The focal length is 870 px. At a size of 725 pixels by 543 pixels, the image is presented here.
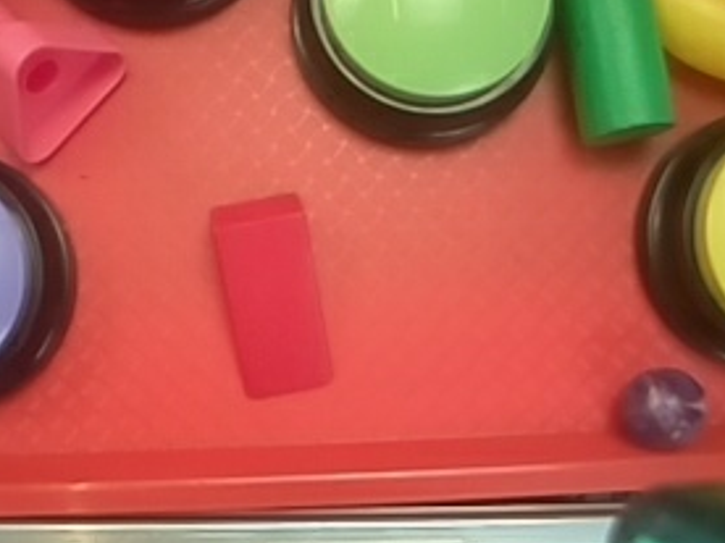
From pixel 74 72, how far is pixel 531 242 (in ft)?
0.508

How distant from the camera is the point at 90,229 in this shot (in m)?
0.272

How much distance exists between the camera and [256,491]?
261 mm

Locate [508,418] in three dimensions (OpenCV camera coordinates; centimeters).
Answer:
(4.7, 4.7, 27.9)

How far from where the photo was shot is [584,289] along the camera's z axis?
0.285m

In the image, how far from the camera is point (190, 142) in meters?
0.277

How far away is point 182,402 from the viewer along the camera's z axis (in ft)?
0.885

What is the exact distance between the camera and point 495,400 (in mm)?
279

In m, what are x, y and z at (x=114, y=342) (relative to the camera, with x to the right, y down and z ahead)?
(-0.078, 0.022, 0.269)

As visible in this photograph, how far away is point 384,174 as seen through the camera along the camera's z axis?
283 mm

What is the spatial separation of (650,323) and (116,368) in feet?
0.563

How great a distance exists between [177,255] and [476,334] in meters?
0.099

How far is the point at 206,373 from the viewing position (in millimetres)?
271

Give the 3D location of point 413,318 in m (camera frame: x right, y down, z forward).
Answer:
(0.016, 0.015, 0.279)

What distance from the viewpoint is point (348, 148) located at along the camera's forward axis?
0.926 feet

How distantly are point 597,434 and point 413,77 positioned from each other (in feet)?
0.412

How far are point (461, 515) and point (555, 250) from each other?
90mm

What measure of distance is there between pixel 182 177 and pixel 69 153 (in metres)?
0.037
